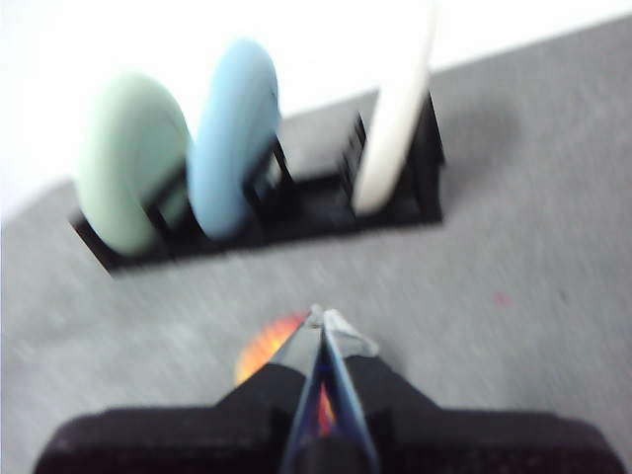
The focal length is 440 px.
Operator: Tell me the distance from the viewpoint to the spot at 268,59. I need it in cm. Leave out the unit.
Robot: 41.5
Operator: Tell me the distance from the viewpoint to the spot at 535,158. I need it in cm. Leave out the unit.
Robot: 42.4
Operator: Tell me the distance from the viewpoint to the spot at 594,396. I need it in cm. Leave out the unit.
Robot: 23.1
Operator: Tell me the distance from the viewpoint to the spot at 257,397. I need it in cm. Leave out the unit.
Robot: 8.3
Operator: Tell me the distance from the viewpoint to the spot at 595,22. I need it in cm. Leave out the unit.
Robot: 62.9
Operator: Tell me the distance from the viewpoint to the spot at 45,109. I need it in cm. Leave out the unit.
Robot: 88.4
